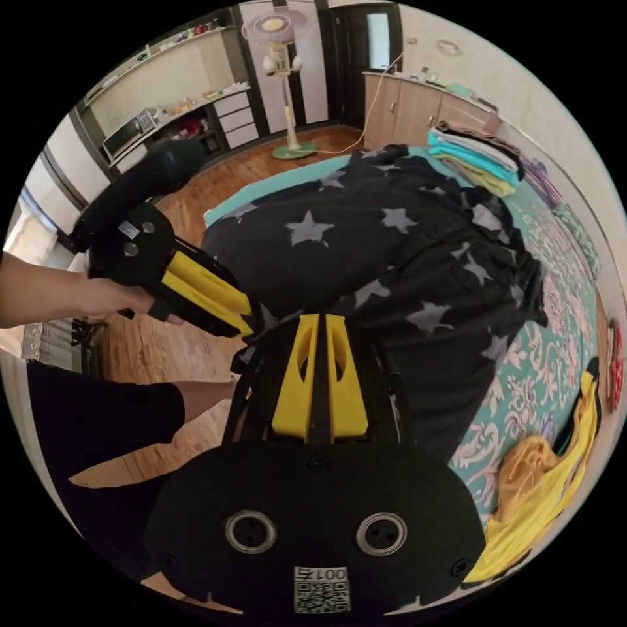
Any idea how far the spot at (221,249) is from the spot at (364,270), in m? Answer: The direct distance between the spot at (221,249) and the spot at (364,270) works out to 0.276 metres.
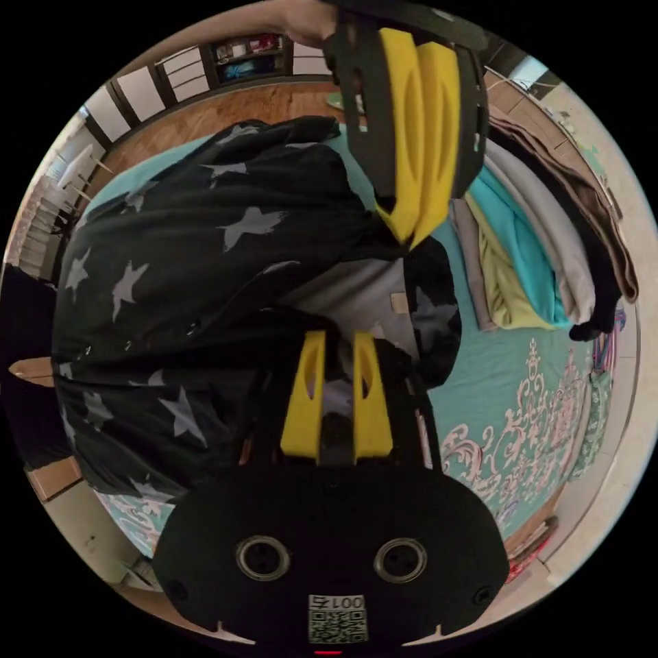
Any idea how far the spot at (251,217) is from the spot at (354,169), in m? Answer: The direct distance between the spot at (251,217) and the spot at (354,169) works out to 0.171 metres.
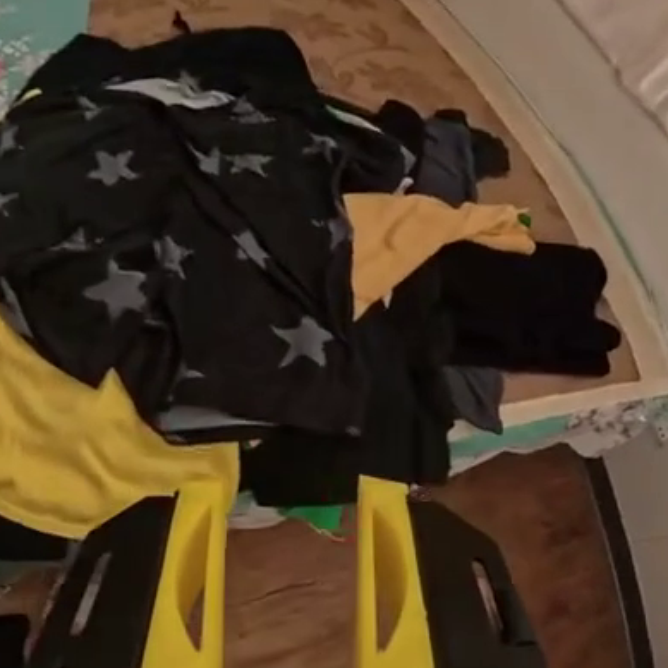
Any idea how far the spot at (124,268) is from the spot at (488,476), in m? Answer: The direct distance between the spot at (124,268) and the spot at (488,476) works out to 1.318 metres.
